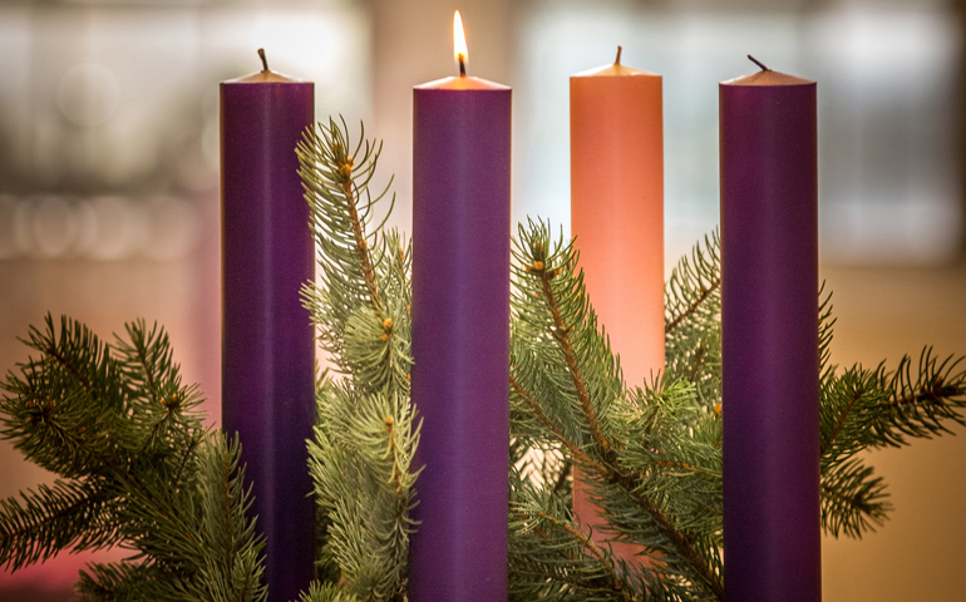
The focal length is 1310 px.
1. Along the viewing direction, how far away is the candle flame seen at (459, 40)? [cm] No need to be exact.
The camera is 58 centimetres from the candle flame seen at (459, 40).
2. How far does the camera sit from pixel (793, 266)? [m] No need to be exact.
The depth is 0.55 metres.
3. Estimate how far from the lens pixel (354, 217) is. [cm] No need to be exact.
It's roughly 57 centimetres from the lens.
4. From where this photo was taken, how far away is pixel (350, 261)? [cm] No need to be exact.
It's roughly 58 centimetres from the lens.
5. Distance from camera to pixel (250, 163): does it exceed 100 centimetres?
Nope.
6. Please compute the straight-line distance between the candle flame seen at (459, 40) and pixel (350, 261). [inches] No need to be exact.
The distance is about 4 inches.
